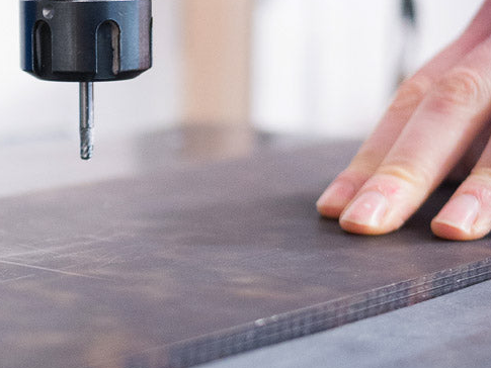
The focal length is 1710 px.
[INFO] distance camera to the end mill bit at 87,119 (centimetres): 49
